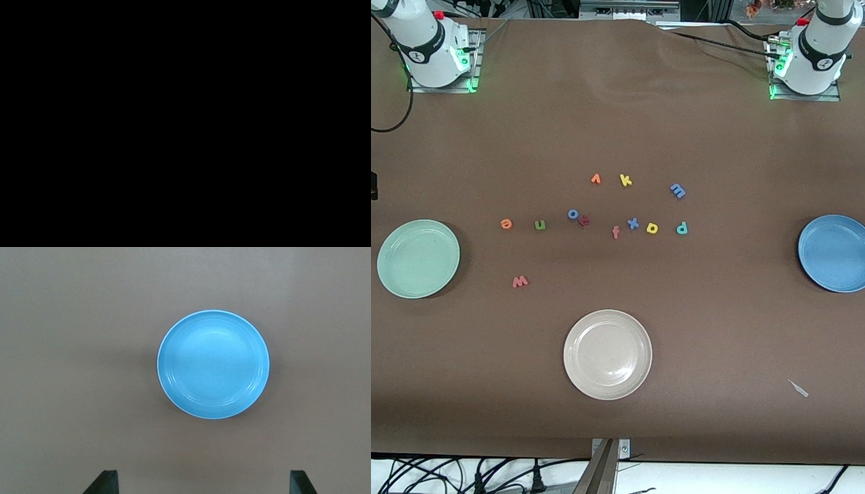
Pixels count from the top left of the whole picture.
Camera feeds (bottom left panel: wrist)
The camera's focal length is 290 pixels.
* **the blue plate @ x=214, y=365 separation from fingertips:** 374 mm
